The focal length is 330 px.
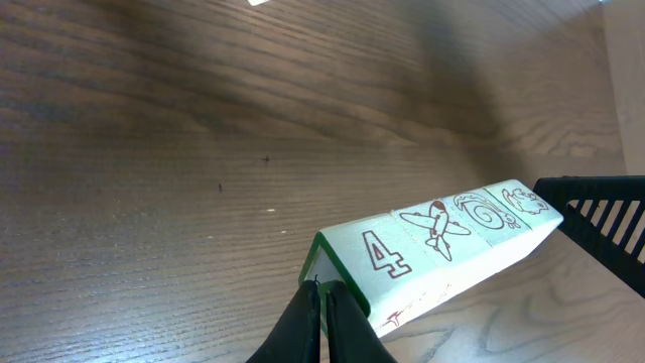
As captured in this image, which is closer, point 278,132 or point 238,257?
point 238,257

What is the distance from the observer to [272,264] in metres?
0.22

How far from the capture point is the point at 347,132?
0.27 m

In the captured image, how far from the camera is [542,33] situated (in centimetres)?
51.0

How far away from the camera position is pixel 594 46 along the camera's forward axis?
642 mm

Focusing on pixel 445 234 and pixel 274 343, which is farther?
pixel 445 234

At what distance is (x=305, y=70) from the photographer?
0.26m

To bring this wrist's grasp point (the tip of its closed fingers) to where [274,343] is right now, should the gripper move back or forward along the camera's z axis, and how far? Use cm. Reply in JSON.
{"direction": "back", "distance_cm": 3.5}

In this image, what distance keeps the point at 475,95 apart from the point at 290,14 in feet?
0.80

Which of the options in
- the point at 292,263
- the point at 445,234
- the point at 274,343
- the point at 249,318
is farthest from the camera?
the point at 292,263

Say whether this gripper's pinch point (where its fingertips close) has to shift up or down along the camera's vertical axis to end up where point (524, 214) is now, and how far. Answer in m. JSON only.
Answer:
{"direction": "up", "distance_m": 0.020}

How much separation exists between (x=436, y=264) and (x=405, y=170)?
0.21m

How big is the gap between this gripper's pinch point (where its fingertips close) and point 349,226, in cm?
2.4

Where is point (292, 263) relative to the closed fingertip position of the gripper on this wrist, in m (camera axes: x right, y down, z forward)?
(-0.022, 0.024, 0.137)

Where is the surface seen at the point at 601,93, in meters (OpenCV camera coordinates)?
(0.543, -0.175, 0.636)

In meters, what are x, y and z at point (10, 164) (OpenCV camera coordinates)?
(-0.151, -0.008, 0.155)

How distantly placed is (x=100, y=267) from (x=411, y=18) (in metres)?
0.34

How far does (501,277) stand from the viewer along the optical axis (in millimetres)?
376

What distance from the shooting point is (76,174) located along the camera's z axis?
0.554 ft

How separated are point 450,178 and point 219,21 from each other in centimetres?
26.0

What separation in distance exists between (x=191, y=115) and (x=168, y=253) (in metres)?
0.09

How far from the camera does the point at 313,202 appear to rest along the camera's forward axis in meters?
0.25

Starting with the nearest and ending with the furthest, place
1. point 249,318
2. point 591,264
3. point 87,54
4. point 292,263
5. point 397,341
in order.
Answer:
point 87,54
point 249,318
point 292,263
point 397,341
point 591,264

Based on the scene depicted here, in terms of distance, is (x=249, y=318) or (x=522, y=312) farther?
(x=522, y=312)

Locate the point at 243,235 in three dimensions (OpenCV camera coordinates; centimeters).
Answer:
(-5.3, 3.5, 21.5)

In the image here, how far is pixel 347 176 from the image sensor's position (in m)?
0.27

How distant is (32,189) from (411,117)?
286 mm
